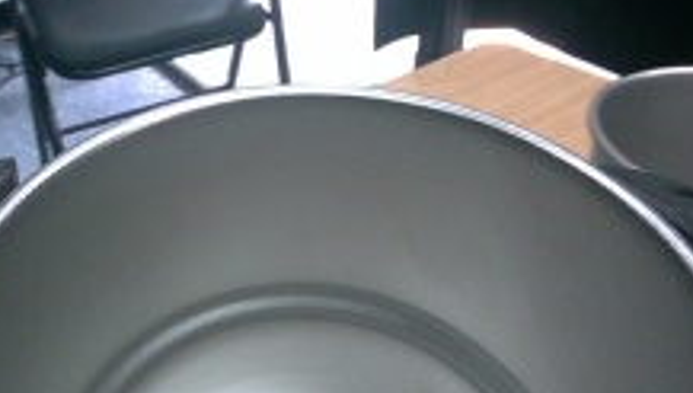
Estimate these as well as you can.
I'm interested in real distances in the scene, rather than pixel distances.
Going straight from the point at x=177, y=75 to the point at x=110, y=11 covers 0.72 m.
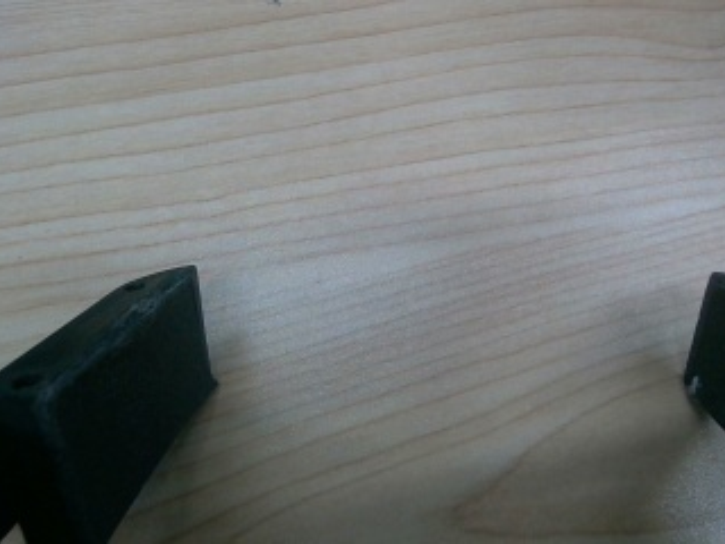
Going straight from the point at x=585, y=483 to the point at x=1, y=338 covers 0.12 m.
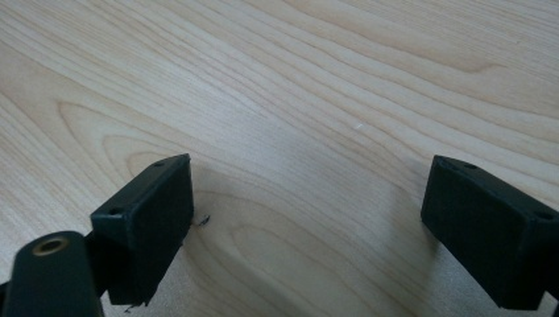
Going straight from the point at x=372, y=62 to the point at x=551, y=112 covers 0.08 m.
